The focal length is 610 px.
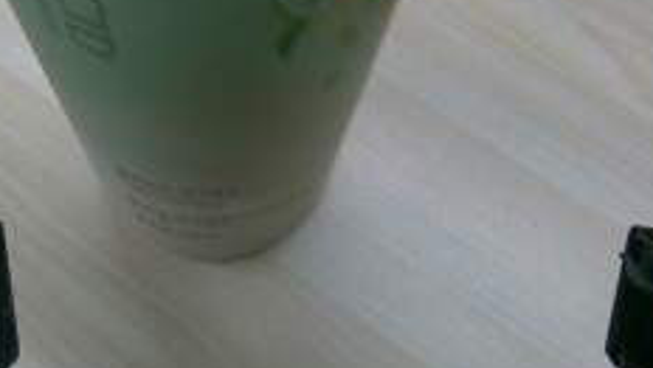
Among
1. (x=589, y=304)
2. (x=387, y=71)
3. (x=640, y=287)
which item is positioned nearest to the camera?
(x=640, y=287)

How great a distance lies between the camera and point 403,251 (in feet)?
0.68

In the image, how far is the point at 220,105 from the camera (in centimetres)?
10.5

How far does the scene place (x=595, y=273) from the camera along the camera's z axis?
0.21 m

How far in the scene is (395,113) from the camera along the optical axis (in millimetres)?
227

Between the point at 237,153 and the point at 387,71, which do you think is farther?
the point at 387,71

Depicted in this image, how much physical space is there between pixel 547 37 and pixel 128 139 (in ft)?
0.61

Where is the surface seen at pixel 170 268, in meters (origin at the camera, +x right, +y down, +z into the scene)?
(-0.051, 0.027, 0.193)

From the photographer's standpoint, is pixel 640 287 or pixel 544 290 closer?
pixel 640 287

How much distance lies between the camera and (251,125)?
0.11 metres

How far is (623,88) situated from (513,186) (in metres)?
0.06

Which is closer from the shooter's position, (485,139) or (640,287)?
(640,287)

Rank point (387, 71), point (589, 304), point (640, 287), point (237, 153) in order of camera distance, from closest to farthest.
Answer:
point (640, 287)
point (237, 153)
point (589, 304)
point (387, 71)

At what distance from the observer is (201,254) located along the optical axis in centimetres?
18.7

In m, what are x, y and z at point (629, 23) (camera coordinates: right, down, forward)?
(0.118, -0.063, 0.259)

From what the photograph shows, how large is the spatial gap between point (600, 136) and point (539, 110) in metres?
0.02

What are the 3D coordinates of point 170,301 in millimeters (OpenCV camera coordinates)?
(-50, 38, 189)

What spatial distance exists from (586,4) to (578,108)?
50mm

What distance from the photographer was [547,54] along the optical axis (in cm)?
24.7

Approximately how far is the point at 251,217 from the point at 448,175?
0.09 meters

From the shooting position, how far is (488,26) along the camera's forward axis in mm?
249

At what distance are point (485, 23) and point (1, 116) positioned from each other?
185 mm

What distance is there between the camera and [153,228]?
0.575ft
